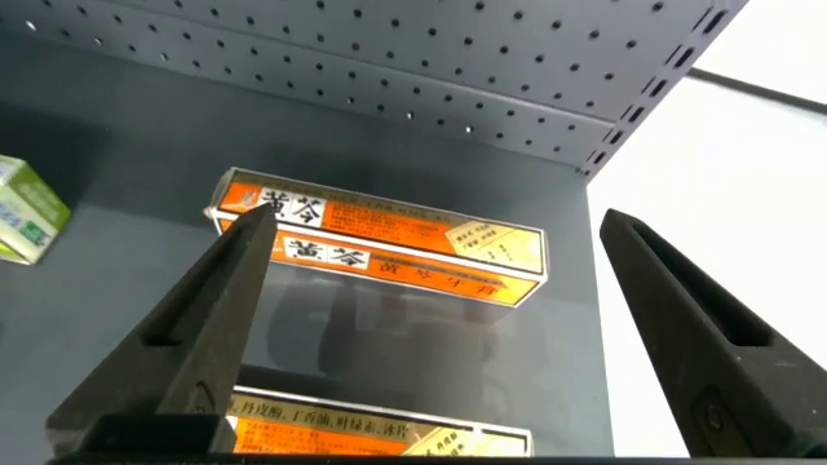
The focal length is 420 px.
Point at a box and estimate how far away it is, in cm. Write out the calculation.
Pixel: (375, 238)
Opposite edges: (210, 205), (547, 273)
Span in pixels = √((547 − 210)² + (273 − 205)²) = 344 px
Real span ≈ 19.4 cm
Distance = focal length × real span / span in pixels = 420 × 19.4 / 344 = 23.7 cm
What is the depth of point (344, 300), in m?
0.27
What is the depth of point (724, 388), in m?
0.07
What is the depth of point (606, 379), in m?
0.28
